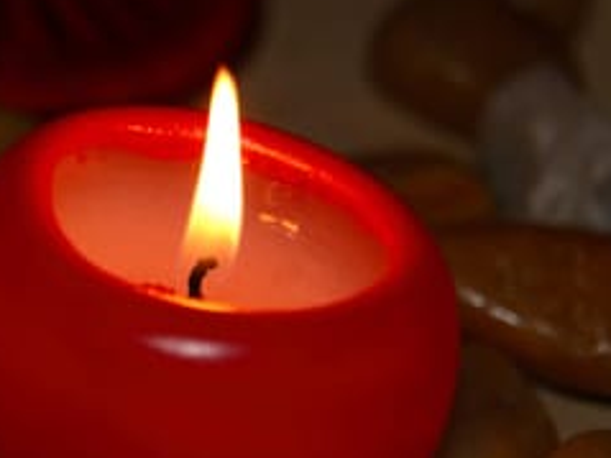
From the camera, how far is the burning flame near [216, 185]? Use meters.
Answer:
0.455
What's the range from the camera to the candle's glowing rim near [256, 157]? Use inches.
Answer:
18.4
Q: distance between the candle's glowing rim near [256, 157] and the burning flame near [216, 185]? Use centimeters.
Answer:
1.5
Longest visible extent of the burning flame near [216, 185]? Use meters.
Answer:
0.028
